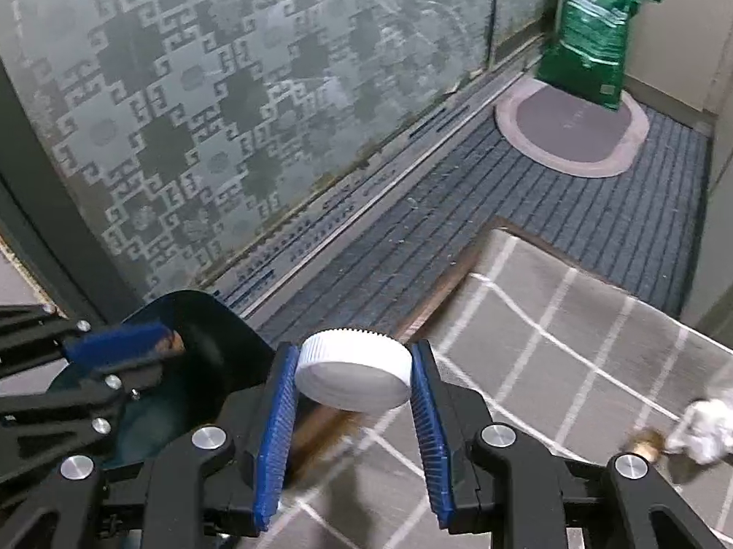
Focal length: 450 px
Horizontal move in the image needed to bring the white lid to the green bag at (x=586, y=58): right.
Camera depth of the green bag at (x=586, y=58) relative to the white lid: farther.
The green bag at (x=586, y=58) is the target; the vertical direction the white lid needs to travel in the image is up.
